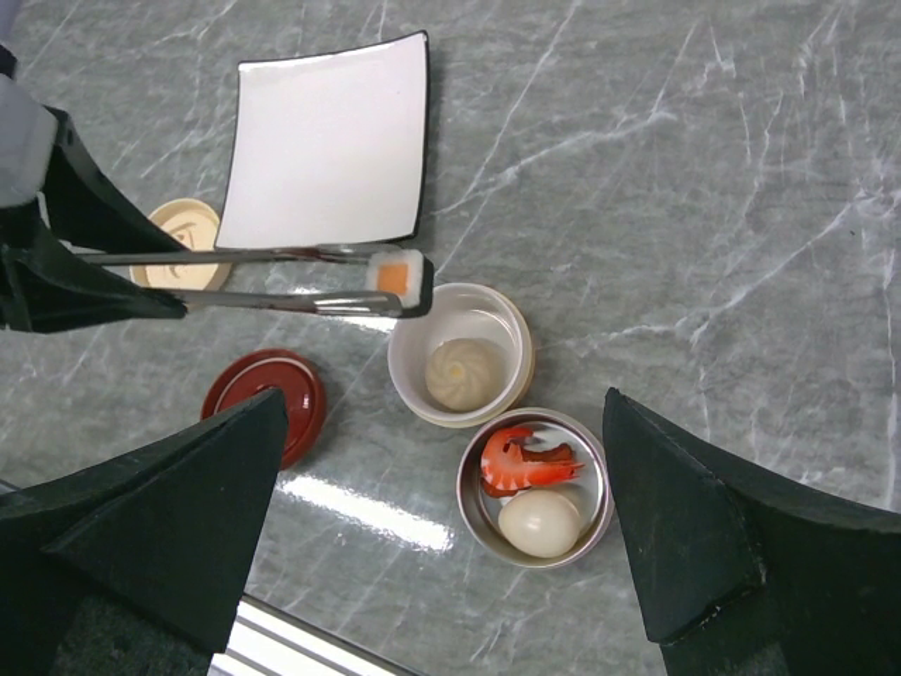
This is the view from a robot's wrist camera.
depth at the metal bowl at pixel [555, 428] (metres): 0.436
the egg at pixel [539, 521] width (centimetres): 5.5
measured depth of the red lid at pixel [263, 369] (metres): 0.520
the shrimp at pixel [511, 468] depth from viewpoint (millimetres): 413
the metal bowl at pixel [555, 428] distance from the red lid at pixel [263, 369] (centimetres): 27.5
